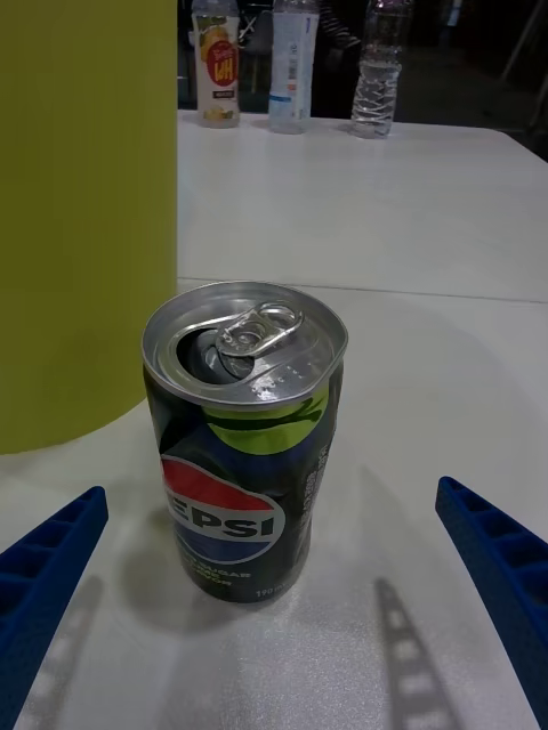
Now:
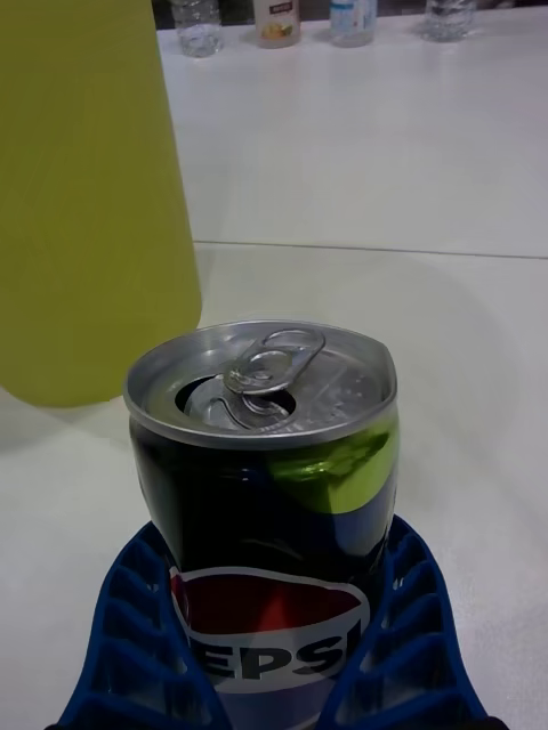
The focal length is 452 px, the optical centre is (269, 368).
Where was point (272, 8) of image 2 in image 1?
[215, 93]
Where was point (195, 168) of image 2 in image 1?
hidden
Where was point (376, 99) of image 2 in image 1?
[321, 172]
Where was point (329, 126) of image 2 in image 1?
[281, 188]
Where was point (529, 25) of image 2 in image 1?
[434, 137]
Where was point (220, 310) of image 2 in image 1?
hidden
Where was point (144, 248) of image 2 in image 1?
[136, 240]
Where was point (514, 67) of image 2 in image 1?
[433, 161]
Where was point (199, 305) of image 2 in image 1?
hidden
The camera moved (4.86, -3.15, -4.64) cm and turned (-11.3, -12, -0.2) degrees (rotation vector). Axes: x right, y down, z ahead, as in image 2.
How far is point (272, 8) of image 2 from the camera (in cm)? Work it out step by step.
In image 1: (215, 93)
Lens distortion: too large to triangulate
Estimated depth ≈ 63.6 cm
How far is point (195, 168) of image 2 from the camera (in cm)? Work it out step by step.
In image 1: hidden, so can't triangulate
Estimated depth ≈ 46.1 cm
